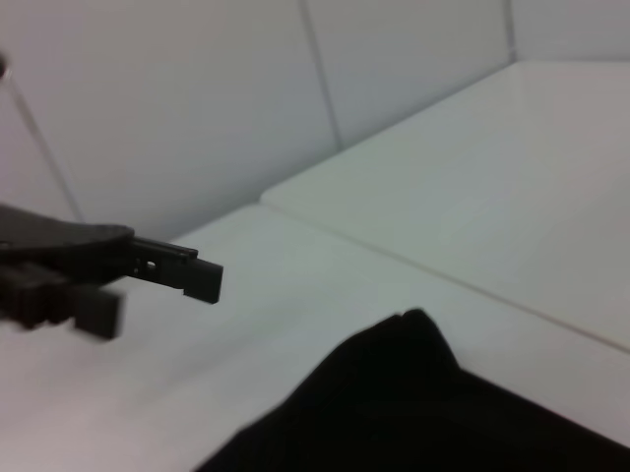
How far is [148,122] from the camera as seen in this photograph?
75.8cm

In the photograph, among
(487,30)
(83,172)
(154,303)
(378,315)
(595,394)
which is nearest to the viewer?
(595,394)

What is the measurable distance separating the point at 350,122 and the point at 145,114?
0.316 meters

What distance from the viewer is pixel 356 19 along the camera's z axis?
869mm

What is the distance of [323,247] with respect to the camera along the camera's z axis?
2.140 ft

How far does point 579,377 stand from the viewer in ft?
1.316

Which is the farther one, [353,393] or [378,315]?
[378,315]

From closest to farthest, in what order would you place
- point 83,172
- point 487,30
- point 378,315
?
1. point 378,315
2. point 83,172
3. point 487,30

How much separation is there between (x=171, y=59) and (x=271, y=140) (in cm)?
17.8

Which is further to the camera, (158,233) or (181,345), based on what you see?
(158,233)

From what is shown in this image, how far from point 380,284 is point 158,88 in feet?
1.305

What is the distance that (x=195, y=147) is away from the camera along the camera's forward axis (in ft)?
2.626

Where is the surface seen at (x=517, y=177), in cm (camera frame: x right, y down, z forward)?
(22.3, -6.9, 68.0)

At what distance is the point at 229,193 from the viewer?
84.9 cm

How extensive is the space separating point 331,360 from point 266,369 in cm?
6.9

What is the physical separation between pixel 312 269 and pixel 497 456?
302 mm

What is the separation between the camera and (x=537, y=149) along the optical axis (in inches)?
28.75

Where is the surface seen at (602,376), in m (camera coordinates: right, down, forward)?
(0.186, 0.091, 0.397)

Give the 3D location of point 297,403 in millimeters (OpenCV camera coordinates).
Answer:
(-16, 115, 415)

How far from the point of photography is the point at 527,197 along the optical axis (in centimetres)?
63.5

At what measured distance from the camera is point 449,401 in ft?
1.296

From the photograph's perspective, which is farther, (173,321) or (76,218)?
(76,218)

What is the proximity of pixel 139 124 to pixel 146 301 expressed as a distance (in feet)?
0.794
